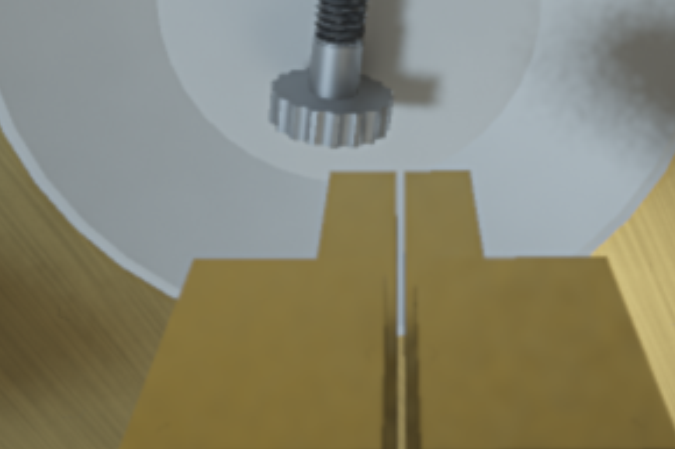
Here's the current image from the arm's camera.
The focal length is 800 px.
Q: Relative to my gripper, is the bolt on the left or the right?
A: Left.
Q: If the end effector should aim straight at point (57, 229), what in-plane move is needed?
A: 3.8 inches to the left, then 2.5 inches down.
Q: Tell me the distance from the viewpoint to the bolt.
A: 7.0 inches.
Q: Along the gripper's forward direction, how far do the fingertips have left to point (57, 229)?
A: 3.7 inches.
